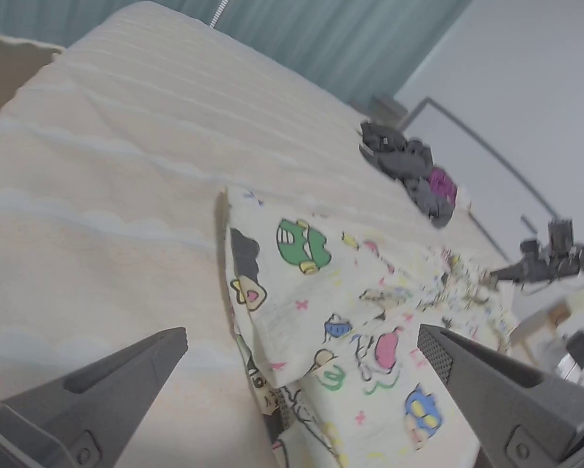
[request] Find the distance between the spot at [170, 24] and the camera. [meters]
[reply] 0.540 m
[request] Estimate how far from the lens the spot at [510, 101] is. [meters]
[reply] 1.190 m
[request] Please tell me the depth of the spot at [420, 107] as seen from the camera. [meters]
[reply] 1.736 m
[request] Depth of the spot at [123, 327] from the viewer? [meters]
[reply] 0.100 m
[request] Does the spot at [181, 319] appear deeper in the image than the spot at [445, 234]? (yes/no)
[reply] No
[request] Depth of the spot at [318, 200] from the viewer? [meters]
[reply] 0.307 m
